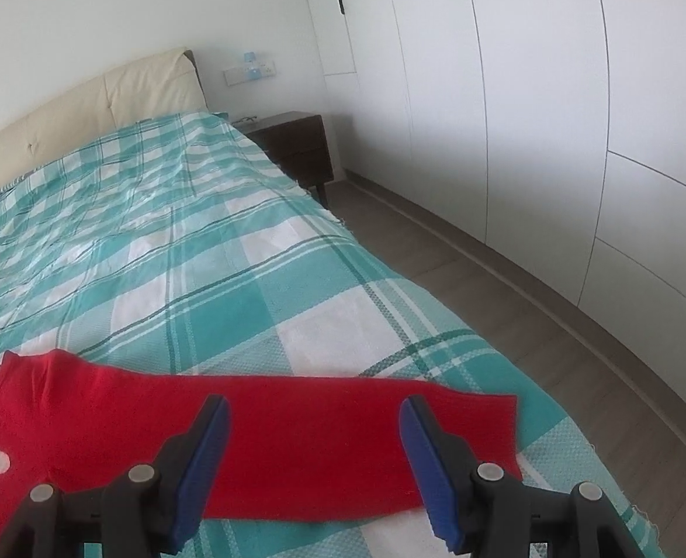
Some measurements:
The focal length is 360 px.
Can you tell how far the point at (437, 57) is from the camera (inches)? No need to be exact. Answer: Its depth is about 37 in.
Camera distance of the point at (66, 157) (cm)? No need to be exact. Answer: 108 cm from the camera.
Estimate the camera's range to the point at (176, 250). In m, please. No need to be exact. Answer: Maybe 0.45 m.
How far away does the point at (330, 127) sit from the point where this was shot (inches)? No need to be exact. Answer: That's 74 in.
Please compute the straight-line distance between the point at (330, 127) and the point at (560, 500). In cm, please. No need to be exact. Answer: Just about 204 cm.
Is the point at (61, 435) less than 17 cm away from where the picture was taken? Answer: no
